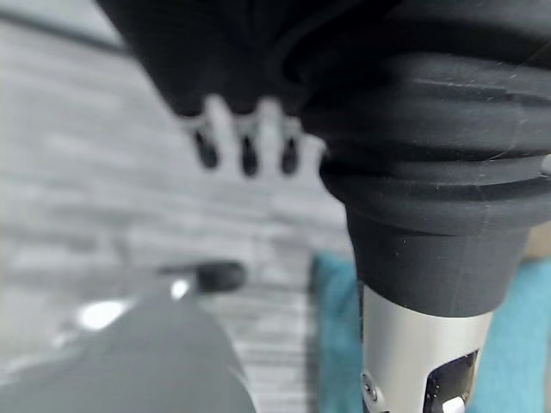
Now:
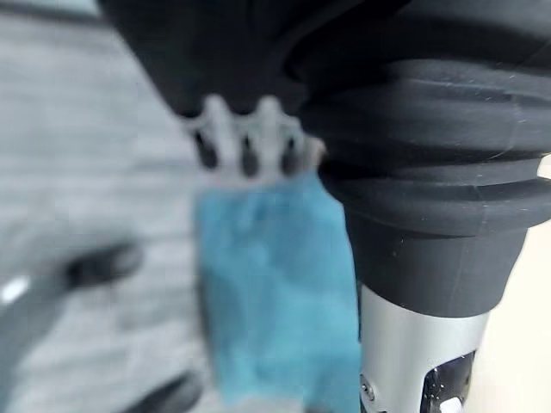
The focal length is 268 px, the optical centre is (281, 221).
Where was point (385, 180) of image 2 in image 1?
on the gripper
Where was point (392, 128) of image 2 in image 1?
on the gripper
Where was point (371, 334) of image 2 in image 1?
on the gripper
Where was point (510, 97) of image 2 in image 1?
on the gripper
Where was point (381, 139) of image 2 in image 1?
on the gripper
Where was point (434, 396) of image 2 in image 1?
on the gripper
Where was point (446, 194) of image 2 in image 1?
on the gripper
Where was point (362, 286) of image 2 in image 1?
on the gripper
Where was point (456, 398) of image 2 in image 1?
on the gripper
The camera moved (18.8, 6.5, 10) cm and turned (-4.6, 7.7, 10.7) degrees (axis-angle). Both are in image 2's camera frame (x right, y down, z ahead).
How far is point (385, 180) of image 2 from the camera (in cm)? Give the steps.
Match in image 1: it moves with the camera, so can't triangulate
Depth by eye ~ 7.6 cm
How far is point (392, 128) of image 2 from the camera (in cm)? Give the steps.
Match in image 1: it moves with the camera, so can't triangulate
Depth by eye ~ 6.5 cm
